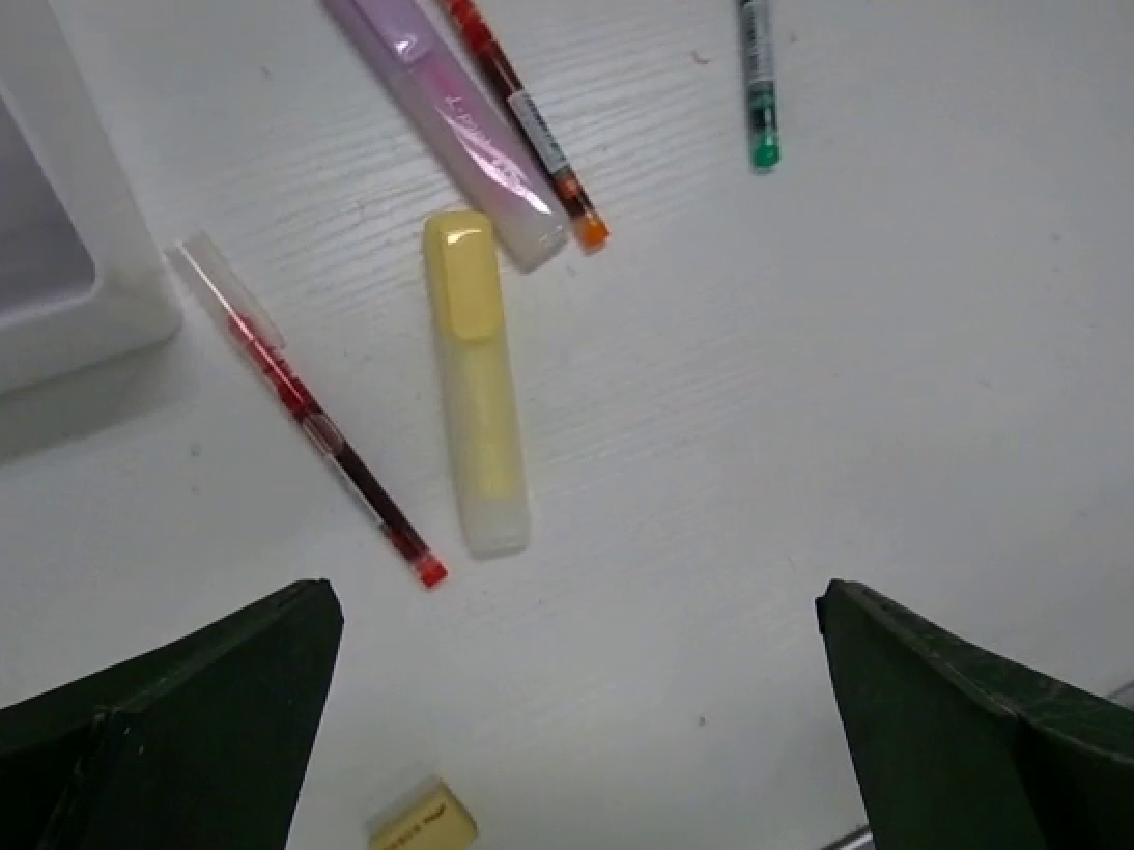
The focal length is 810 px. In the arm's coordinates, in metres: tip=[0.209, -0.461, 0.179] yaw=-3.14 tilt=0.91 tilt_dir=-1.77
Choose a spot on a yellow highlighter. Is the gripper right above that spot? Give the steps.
Yellow highlighter: pixel (465, 295)
Going straight down, the gripper lands at: (492, 552)
Error right in the image ≈ -0.011 m
Error up in the image ≈ 0.089 m
Image right, in the arm's axes = (cos(yaw), sin(yaw)) = (cos(-3.14), sin(-3.14)) = (-1.000, -0.002)
Image up, in the arm's axes = (-sin(yaw), cos(yaw)) = (0.002, -1.000)
Move = error right * image right + error up * image up = -0.011 * (-1.000, -0.002) + 0.089 * (0.002, -1.000) = (0.011, -0.089) m
New position = tip + move = (0.209, -0.461) + (0.011, -0.089) = (0.220, -0.550) m
Length of the move = sqrt(0.011^2 + (-0.089)^2) = 0.090 m
Lined up (within 0.02 m)? 0.090 >= 0.02, so no
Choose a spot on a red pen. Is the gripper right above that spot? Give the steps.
Red pen: pixel (197, 258)
Going straight down, the gripper lands at: (492, 552)
Error right in the image ≈ -0.098 m
Error up in the image ≈ 0.101 m
Image right, in the arm's axes = (cos(yaw), sin(yaw)) = (cos(-3.14), sin(-3.14)) = (-1.000, -0.002)
Image up, in the arm's axes = (-sin(yaw), cos(yaw)) = (0.002, -1.000)
Move = error right * image right + error up * image up = -0.098 * (-1.000, -0.002) + 0.101 * (0.002, -1.000) = (0.098, -0.101) m
New position = tip + move = (0.209, -0.461) + (0.098, -0.101) = (0.307, -0.562) m
Length of the move = sqrt(0.098^2 + (-0.101)^2) = 0.141 m
Lined up (within 0.02 m)? 0.141 >= 0.02, so no
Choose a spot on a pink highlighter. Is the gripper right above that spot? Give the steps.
Pink highlighter: pixel (401, 42)
Going straight down, the gripper lands at: (492, 552)
Error right in the image ≈ -0.032 m
Error up in the image ≈ 0.173 m
Image right, in the arm's axes = (cos(yaw), sin(yaw)) = (cos(-3.14), sin(-3.14)) = (-1.000, -0.002)
Image up, in the arm's axes = (-sin(yaw), cos(yaw)) = (0.002, -1.000)
Move = error right * image right + error up * image up = -0.032 * (-1.000, -0.002) + 0.173 * (0.002, -1.000) = (0.032, -0.173) m
New position = tip + move = (0.209, -0.461) + (0.032, -0.173) = (0.241, -0.634) m
Length of the move = sqrt(0.032^2 + (-0.173)^2) = 0.176 m
Lined up (within 0.02 m)? 0.176 >= 0.02, so no
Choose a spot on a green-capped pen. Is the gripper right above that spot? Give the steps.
Green-capped pen: pixel (759, 115)
Going straight down, the gripper lands at: (492, 552)
Error right in the image ≈ 0.100 m
Error up in the image ≈ 0.164 m
Image right, in the arm's axes = (cos(yaw), sin(yaw)) = (cos(-3.14), sin(-3.14)) = (-1.000, -0.002)
Image up, in the arm's axes = (-sin(yaw), cos(yaw)) = (0.002, -1.000)
Move = error right * image right + error up * image up = 0.100 * (-1.000, -0.002) + 0.164 * (0.002, -1.000) = (-0.100, -0.164) m
New position = tip + move = (0.209, -0.461) + (-0.100, -0.164) = (0.109, -0.625) m
Length of the move = sqrt((-0.100)^2 + (-0.164)^2) = 0.192 m
Lined up (within 0.02 m)? 0.192 >= 0.02, so no
